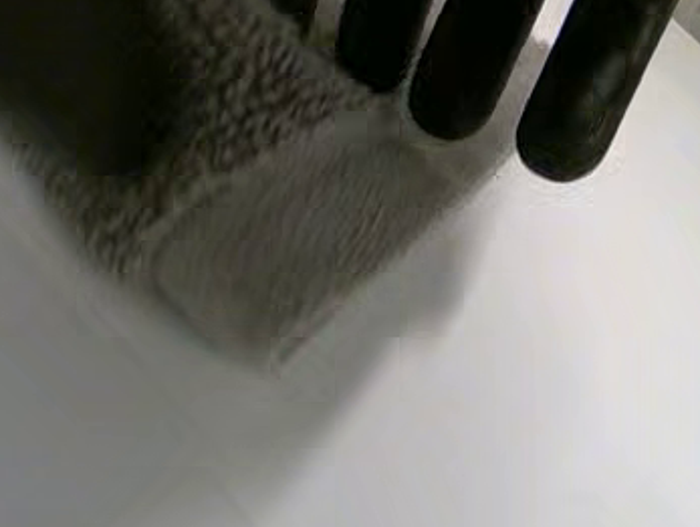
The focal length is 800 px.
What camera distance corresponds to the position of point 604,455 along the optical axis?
0.752 ft

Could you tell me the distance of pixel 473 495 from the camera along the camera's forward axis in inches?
7.51

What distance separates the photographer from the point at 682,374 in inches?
11.00

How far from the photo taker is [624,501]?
0.224 metres

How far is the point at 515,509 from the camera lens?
19.8 cm

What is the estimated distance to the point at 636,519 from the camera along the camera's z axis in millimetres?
224

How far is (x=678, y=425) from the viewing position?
0.260m

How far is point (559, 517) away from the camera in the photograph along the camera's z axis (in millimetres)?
205

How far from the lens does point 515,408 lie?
215 mm
